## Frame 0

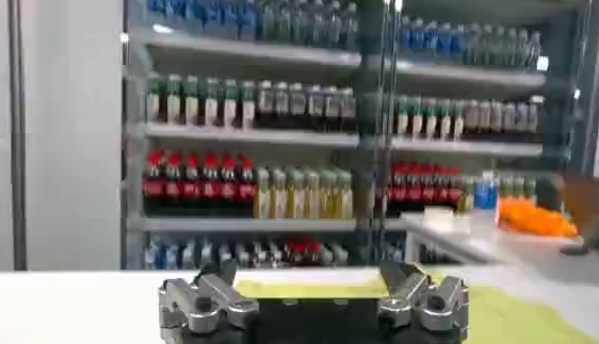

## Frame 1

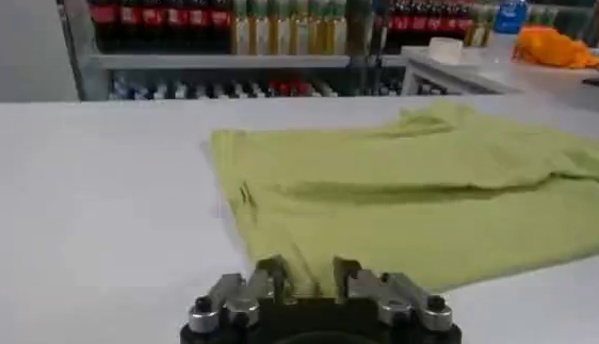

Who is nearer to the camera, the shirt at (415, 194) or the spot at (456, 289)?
the spot at (456, 289)
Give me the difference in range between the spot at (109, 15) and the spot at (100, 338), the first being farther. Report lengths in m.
0.89 m
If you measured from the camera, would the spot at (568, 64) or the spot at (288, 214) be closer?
the spot at (288, 214)
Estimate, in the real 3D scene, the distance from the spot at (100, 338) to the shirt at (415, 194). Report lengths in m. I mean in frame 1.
0.28 m
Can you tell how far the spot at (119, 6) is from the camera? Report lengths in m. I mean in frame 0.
1.74 m
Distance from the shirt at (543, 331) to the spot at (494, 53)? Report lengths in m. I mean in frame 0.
1.53 m
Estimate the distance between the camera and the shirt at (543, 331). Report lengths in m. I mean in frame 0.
0.53 m
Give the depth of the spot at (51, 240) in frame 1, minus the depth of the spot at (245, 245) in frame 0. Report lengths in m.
-1.30 m
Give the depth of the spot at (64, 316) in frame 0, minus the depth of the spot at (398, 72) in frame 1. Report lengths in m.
-0.97 m
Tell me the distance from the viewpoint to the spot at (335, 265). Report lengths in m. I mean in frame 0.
1.51 m
